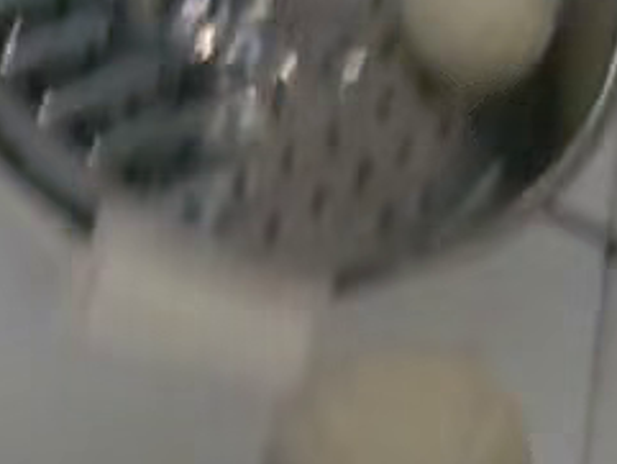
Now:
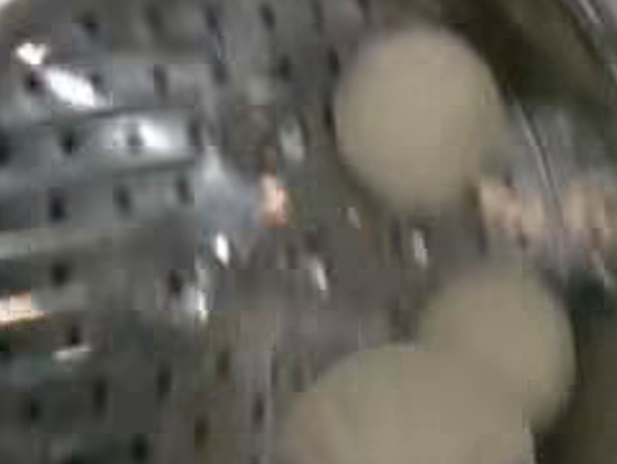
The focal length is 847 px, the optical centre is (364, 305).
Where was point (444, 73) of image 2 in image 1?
out of view
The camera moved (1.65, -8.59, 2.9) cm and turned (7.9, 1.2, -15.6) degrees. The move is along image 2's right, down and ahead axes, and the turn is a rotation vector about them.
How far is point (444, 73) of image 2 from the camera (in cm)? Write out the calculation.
Match in image 1: out of view, so can't triangulate
Depth by eye ≈ 33.9 cm
